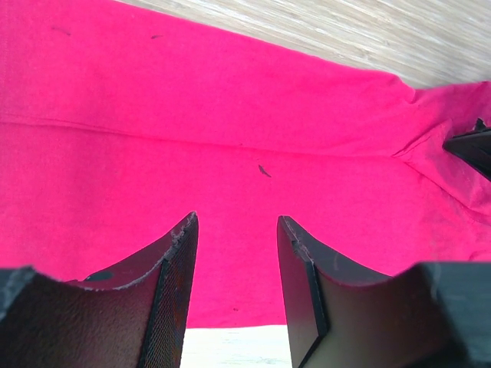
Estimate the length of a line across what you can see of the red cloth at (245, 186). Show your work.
True size ~ 31.4 cm
Endpoints: (245, 37), (245, 325)
Size in the image = 325 - 37 = 288 px
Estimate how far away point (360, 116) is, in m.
0.362
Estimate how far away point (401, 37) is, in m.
0.393
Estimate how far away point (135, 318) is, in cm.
6.3
